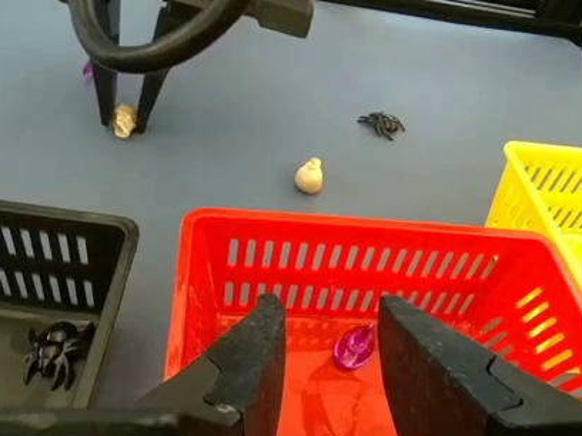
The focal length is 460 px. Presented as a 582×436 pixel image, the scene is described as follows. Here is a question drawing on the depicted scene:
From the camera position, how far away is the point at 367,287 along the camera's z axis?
0.204 meters

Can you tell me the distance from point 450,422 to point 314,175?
0.687 feet

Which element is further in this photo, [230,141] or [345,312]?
[230,141]

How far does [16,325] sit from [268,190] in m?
0.146

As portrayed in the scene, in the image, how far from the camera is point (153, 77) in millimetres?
265

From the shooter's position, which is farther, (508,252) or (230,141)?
(230,141)

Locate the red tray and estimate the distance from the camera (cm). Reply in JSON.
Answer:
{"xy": [414, 262], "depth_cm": 20.0}

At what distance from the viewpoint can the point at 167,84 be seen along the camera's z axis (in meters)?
0.321

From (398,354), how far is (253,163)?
212 millimetres

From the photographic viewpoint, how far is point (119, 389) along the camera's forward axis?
7.12 inches

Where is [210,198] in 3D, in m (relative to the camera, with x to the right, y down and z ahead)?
(-0.045, -0.011, 0.258)

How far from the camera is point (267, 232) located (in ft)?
0.590

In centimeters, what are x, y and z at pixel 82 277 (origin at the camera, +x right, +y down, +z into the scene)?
(-8.4, 2.4, 18.0)

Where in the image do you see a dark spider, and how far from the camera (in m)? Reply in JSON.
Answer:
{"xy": [383, 123], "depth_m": 0.332}

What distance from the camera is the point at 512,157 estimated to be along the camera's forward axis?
0.768ft

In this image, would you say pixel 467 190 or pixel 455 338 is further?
pixel 467 190

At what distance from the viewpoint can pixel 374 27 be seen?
431 millimetres

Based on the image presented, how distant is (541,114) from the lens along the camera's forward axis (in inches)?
15.05

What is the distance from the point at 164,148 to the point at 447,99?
8.91 inches
